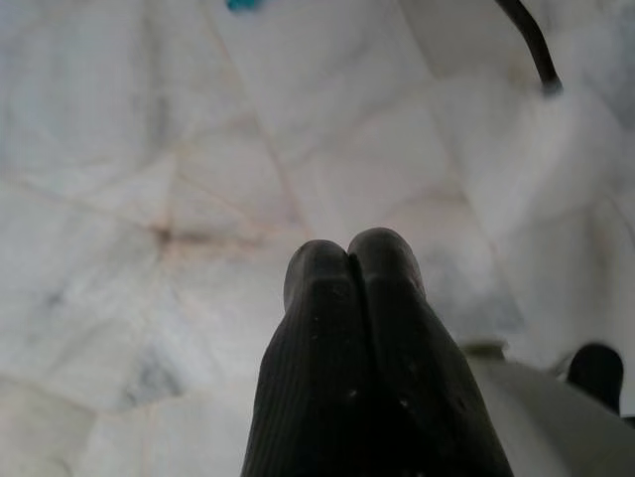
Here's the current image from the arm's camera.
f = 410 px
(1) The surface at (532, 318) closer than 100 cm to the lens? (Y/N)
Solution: Y
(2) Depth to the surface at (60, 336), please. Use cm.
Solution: 70.1 cm
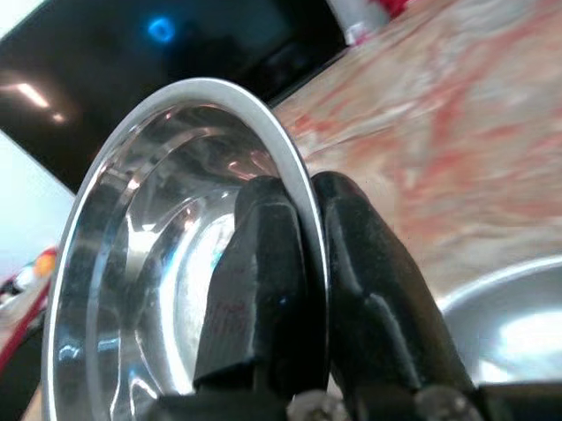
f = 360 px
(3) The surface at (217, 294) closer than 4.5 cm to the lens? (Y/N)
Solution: N
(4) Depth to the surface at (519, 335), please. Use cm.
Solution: 17.4 cm
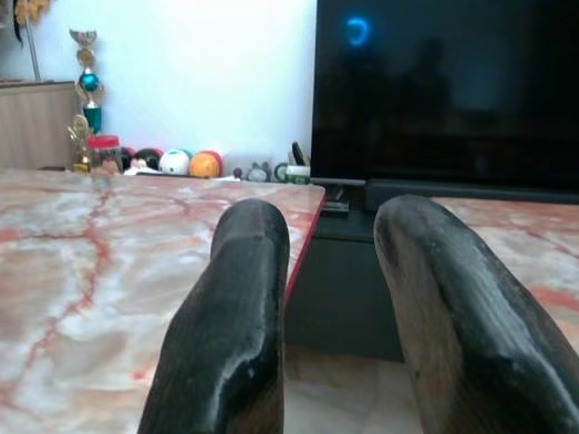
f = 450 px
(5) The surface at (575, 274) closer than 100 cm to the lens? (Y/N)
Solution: Y
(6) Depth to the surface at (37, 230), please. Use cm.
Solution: 63.0 cm
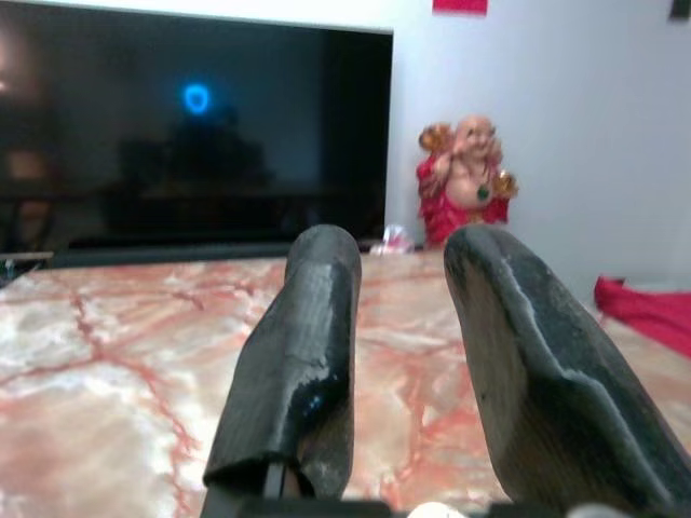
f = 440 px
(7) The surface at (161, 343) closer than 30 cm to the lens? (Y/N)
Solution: N
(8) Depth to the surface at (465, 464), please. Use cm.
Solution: 34.8 cm
